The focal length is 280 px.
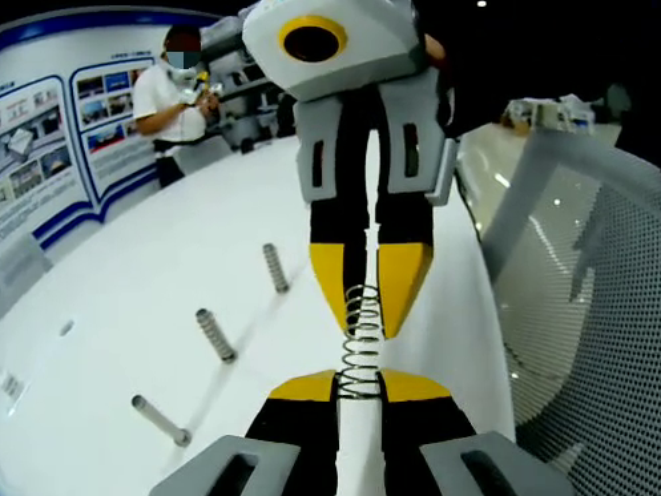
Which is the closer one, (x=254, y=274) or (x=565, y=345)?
(x=565, y=345)

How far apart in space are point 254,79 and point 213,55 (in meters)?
0.679

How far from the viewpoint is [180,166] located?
4.232 feet

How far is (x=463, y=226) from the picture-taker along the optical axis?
36.1cm

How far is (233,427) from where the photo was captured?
17.5 cm

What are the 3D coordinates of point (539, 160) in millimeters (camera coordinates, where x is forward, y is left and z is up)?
(228, -220, 92)

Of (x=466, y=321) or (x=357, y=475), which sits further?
(x=466, y=321)

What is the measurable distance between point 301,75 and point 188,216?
0.644 meters

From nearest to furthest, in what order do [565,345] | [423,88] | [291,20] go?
[291,20], [423,88], [565,345]

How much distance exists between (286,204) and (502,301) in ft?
1.430

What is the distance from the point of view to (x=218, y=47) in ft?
6.903

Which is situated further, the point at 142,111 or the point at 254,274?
the point at 142,111

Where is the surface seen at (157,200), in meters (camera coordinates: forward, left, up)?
(0.944, 0.679, 0.179)

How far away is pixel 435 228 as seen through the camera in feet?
1.217

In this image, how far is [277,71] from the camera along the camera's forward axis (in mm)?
110

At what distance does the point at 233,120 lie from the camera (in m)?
2.268

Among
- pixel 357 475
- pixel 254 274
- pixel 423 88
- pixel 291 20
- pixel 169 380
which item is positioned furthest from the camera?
pixel 254 274

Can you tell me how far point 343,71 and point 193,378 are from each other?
26.5cm

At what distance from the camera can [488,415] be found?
14.5cm

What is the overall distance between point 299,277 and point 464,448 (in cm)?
29.4

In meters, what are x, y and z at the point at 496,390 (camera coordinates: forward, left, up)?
(0.159, -0.117, -0.104)

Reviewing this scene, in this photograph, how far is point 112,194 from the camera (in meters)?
1.757

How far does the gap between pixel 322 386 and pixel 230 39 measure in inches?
114.45
